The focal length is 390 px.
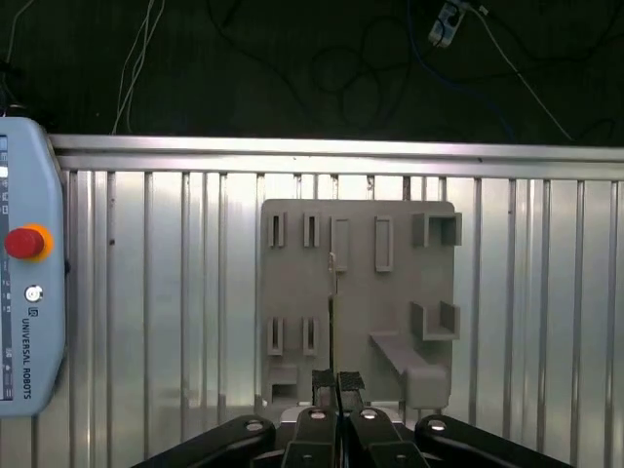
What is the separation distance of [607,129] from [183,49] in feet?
4.676

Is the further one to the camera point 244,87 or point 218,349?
point 244,87

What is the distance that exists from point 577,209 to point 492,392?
0.746 ft

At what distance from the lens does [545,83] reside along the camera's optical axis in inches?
50.32

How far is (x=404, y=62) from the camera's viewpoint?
49.26 inches

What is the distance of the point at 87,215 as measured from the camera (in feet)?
1.341

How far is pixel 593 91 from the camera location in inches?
50.55

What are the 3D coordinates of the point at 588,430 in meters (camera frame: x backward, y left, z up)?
(-0.433, -0.315, -0.216)

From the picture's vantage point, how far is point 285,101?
1235mm

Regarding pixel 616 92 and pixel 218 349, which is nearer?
pixel 218 349

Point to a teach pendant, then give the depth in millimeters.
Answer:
(29, 323), 374 millimeters

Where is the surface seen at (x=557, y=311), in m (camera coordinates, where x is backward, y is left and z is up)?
(-0.431, -0.278, -0.081)

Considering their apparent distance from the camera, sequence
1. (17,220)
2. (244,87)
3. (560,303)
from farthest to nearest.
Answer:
1. (244,87)
2. (560,303)
3. (17,220)

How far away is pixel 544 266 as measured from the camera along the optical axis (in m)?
0.430

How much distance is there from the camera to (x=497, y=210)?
427 mm

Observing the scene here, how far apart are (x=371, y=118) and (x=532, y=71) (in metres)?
0.570

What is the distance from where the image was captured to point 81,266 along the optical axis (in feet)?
1.343

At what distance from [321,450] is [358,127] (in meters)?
1.235
